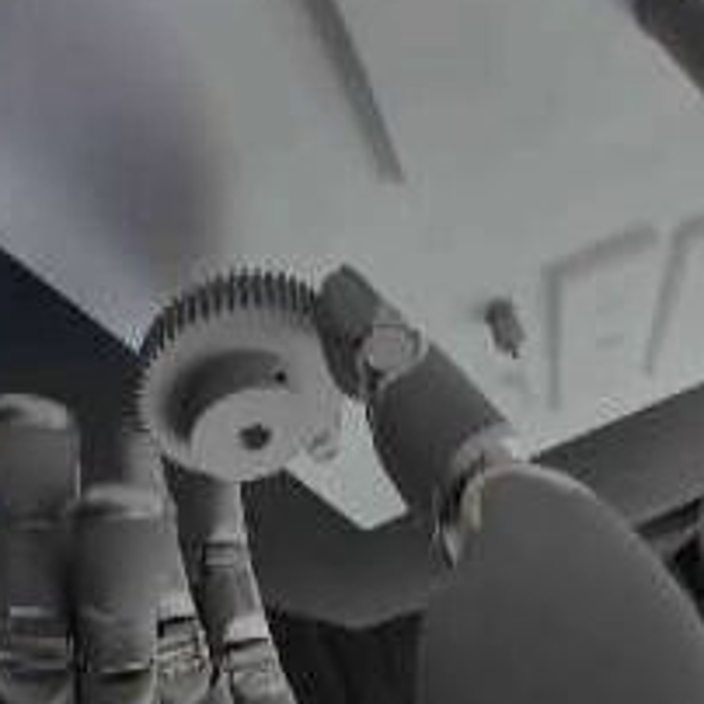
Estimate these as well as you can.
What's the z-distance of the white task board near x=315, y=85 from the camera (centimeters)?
12.3 centimeters
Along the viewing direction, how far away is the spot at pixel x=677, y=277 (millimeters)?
200 millimeters
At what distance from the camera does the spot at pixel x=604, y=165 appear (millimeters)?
152 millimeters
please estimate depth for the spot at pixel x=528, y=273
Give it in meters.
0.193 meters
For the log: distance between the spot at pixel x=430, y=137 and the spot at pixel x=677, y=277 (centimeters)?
15.1 centimeters
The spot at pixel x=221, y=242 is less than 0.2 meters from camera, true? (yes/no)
yes
